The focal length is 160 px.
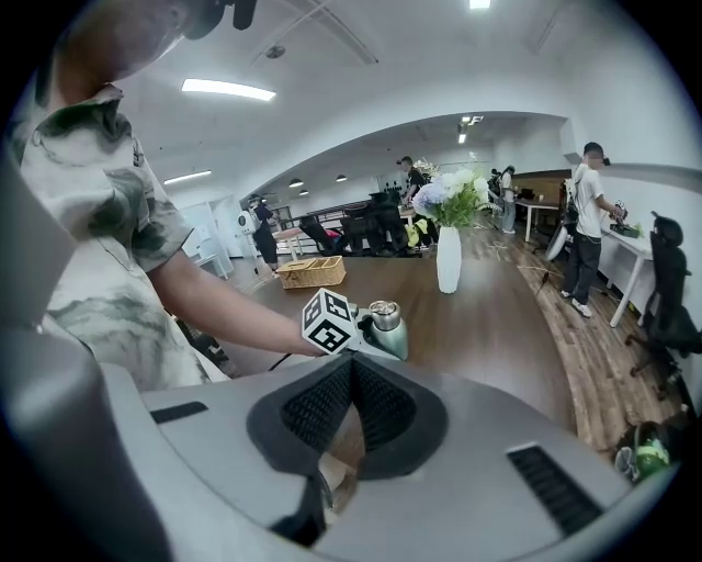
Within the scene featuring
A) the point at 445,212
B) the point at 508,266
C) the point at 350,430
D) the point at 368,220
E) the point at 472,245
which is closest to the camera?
the point at 350,430

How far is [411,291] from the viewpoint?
565 mm

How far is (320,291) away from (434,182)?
1.178 feet

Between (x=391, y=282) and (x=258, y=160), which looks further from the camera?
(x=258, y=160)

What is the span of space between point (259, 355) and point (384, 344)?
1.239ft

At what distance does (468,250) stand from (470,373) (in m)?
3.02

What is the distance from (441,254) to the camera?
47.1 centimetres

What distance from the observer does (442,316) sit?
1.377ft

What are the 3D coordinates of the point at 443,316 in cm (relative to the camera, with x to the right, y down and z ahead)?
(24.5, 11.1, 41.9)

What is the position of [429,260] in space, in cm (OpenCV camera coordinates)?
(35.9, -7.6, 75.6)

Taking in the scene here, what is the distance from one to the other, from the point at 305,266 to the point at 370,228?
1604 millimetres

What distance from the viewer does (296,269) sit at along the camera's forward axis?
738 mm

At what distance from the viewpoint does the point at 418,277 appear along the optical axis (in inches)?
25.18

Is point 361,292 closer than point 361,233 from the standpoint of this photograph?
Yes

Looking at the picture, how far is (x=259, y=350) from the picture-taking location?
444 millimetres

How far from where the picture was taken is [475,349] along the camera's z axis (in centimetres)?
30.4

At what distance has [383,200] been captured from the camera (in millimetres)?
1900

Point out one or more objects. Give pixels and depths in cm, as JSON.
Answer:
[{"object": "cup", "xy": [387, 328], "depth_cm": 29.1}]
